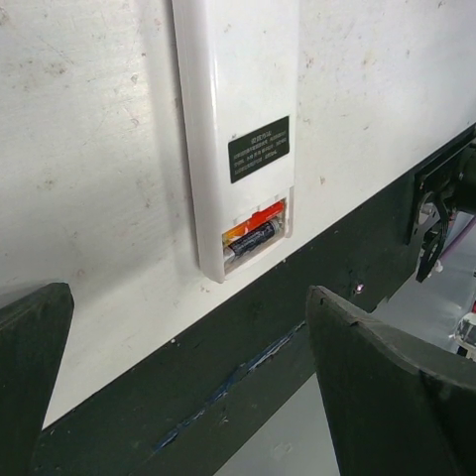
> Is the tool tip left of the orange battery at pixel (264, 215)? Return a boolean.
true
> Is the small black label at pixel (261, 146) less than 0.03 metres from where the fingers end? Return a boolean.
false
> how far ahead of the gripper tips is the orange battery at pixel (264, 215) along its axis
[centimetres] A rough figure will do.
5 centimetres
